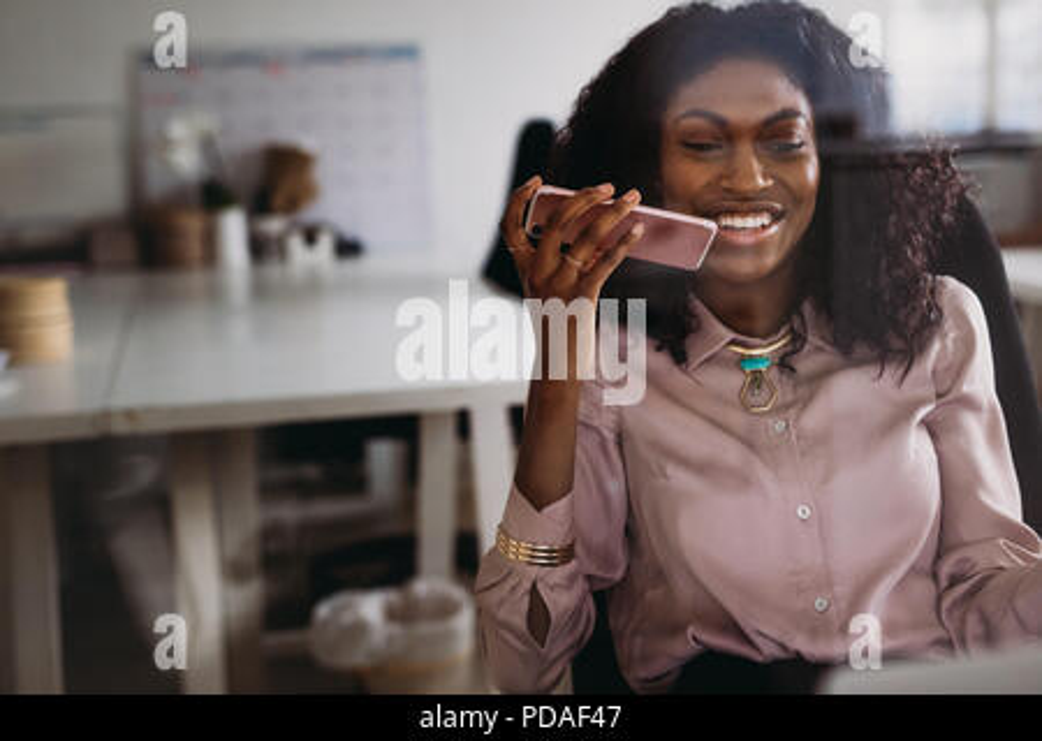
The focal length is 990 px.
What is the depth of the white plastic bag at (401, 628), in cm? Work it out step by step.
Edge pixels: (307, 634), (475, 634)
True size ≈ 26.3 cm
Size in pixels = 475 - 307 = 168 px
Distance = focal length * true size / size in pixels = 990 * 26.3 / 168 = 155.0 cm
